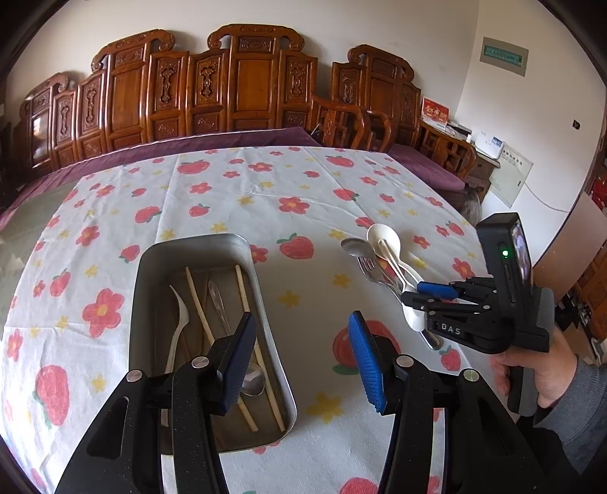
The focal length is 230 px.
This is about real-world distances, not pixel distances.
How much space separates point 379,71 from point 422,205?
1232mm

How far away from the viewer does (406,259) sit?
348mm

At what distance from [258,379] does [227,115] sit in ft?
4.072

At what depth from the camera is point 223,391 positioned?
0.063 m

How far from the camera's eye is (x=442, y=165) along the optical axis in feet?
4.007

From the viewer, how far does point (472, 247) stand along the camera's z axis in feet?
1.357

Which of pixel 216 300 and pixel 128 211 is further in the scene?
pixel 128 211

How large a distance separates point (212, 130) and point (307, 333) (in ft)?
3.930

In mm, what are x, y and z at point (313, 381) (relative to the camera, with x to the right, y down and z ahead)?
(10, 117, 202)

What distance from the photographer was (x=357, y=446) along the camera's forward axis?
6.18 inches

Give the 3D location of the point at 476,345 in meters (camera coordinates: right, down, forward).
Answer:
(0.144, 0.072, 0.144)

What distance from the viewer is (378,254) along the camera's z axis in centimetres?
33.2

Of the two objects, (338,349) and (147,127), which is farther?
(147,127)

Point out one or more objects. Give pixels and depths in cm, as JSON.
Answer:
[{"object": "shiny metal spoon", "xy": [252, 380], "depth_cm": 18.3}, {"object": "white plastic fork", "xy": [178, 327], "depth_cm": 20.2}, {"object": "metal tray", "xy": [197, 247], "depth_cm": 24.6}]

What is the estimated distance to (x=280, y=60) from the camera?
91.6 centimetres

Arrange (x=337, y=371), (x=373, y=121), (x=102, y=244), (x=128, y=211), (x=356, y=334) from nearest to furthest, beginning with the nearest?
(x=356, y=334) → (x=337, y=371) → (x=102, y=244) → (x=128, y=211) → (x=373, y=121)

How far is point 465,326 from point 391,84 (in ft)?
5.341

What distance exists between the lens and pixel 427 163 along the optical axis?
43.07 inches
